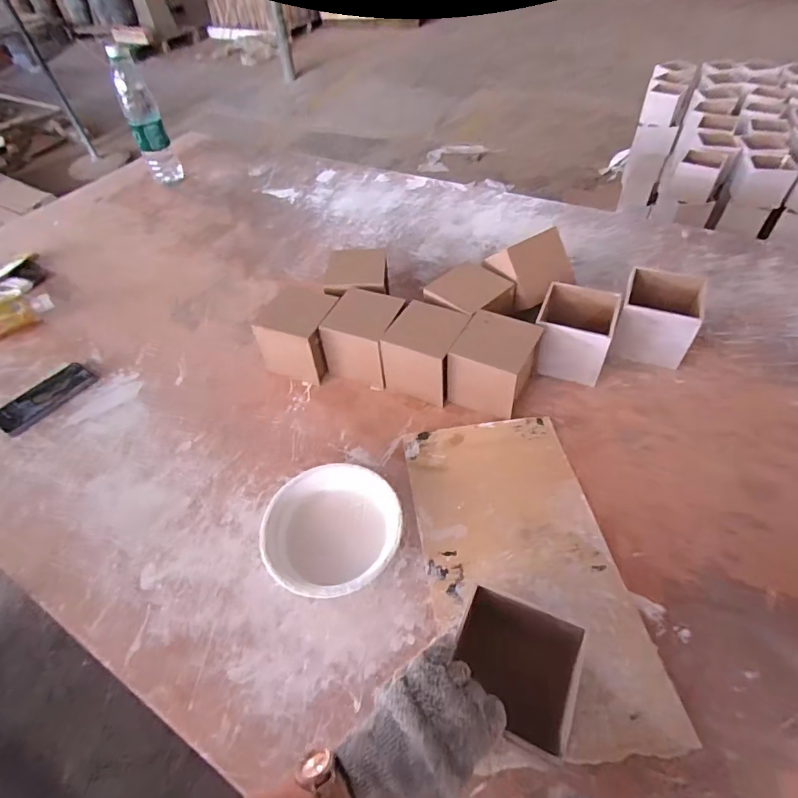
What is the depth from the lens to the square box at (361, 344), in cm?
77.1
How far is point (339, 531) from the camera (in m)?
0.551
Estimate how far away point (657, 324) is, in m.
0.709
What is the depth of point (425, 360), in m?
0.691
